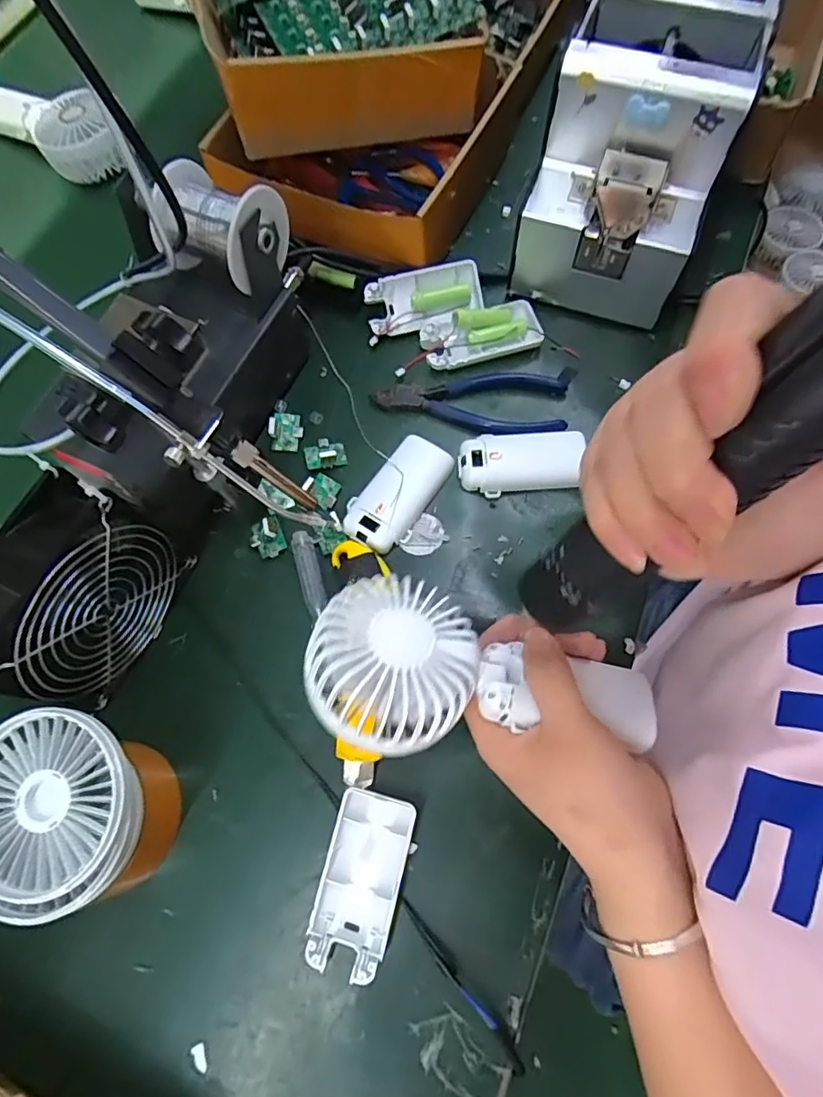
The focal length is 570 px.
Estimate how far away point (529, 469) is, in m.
0.41
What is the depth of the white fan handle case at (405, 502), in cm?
41.3
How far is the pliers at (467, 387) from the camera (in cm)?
43.8
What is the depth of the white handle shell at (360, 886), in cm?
33.0
